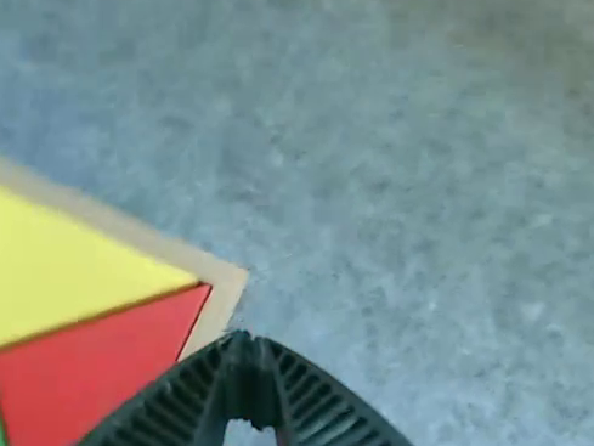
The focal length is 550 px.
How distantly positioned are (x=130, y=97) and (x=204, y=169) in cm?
4.2

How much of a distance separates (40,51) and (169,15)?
0.056m

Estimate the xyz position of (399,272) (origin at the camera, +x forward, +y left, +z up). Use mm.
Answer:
(212, -40, -19)

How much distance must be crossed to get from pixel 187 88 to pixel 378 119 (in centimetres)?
8.3

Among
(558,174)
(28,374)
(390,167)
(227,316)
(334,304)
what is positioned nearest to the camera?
(28,374)

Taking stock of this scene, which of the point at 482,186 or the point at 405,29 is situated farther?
the point at 405,29

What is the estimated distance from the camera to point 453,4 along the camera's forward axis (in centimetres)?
29.0

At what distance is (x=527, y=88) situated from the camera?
10.86 inches

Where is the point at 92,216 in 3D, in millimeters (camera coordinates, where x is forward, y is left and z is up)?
(182, 68, 2)

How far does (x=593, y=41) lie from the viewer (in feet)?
1.000

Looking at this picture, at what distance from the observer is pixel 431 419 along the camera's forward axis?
0.189 metres

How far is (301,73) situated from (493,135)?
9.3cm

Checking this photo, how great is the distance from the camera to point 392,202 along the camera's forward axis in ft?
0.744

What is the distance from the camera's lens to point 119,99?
0.214 meters

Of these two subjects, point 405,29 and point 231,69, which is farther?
point 405,29

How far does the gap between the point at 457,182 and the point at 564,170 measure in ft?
0.188

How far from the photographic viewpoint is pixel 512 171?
9.84 inches

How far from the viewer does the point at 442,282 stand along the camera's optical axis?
21.5 centimetres

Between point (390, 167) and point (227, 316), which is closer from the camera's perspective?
point (227, 316)

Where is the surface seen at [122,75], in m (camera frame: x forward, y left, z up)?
(0.219, 0.069, 0.058)

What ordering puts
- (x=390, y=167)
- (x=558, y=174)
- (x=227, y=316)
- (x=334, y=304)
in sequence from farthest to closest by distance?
(x=558, y=174)
(x=390, y=167)
(x=334, y=304)
(x=227, y=316)

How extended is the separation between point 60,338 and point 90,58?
11.5cm

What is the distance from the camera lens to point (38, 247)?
0.174 meters
